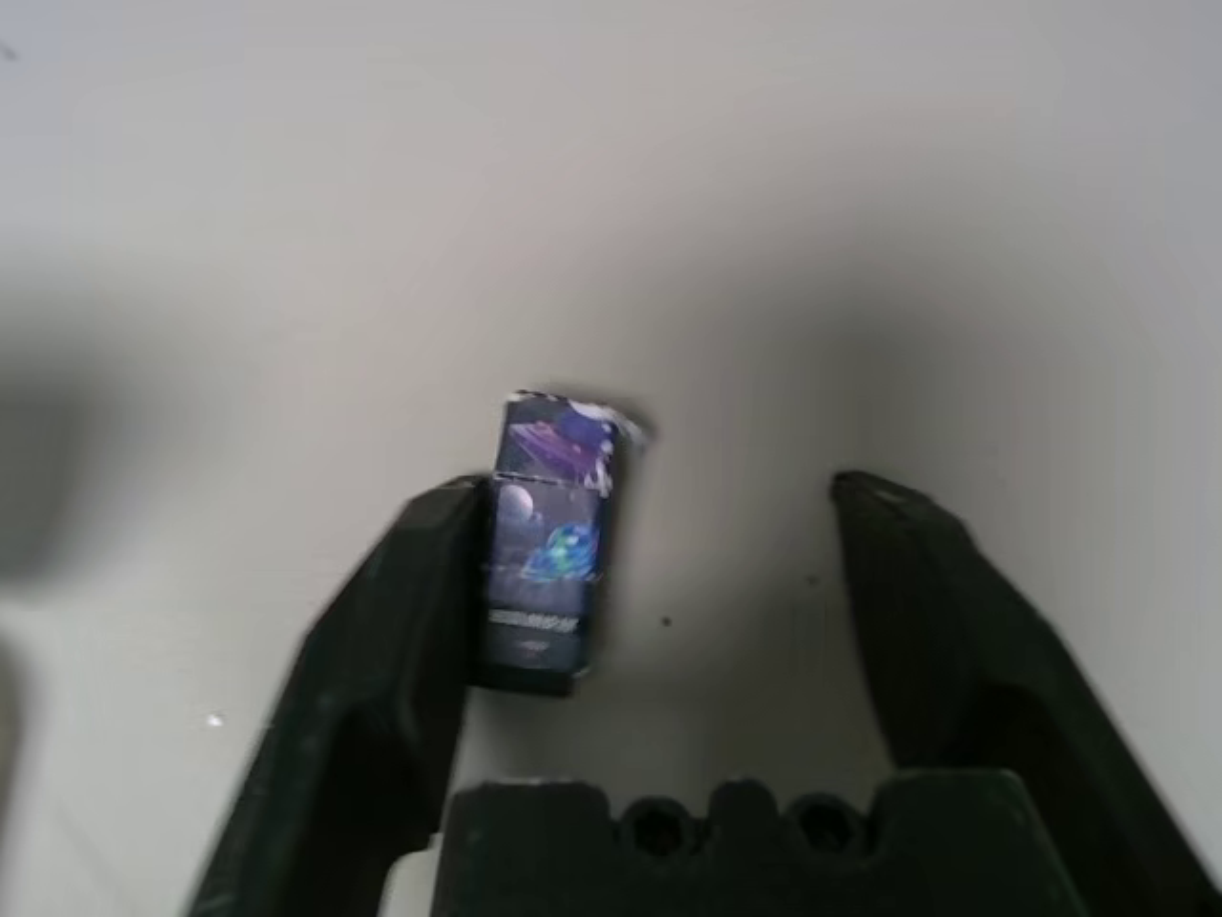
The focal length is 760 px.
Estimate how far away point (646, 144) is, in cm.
13.0
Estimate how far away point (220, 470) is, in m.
0.123
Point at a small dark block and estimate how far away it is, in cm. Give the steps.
Position in the image: (545, 533)
Opposite edges: (526, 690), (578, 401)
Size in pixels = sqrt((578 - 526)^2 + (690 - 401)^2) = 294 px
Actual size: about 4.2 cm
Distance = focal length * actual size / size in pixels = 760 * 4.2 / 294 = 10.9 cm
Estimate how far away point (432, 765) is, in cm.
8.1
